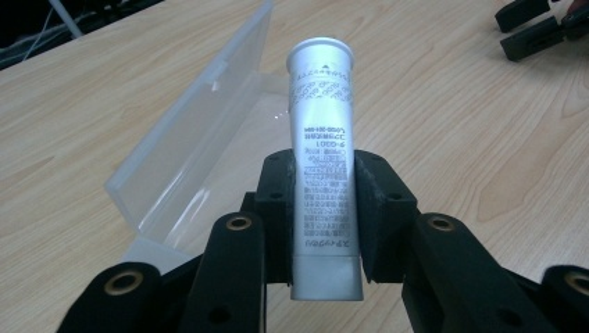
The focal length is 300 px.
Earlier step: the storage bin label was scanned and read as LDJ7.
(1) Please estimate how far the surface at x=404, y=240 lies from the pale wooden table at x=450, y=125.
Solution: about 19.7 centimeters
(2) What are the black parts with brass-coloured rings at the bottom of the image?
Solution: They are parts of a gripper.
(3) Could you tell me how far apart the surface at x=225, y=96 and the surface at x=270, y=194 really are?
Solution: about 16.3 centimeters
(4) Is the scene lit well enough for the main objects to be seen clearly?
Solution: Yes, it is adequately lit
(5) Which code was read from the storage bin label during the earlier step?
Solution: LDJ7
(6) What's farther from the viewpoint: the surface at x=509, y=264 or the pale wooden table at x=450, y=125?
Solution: the pale wooden table at x=450, y=125
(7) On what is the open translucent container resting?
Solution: On a wooden table
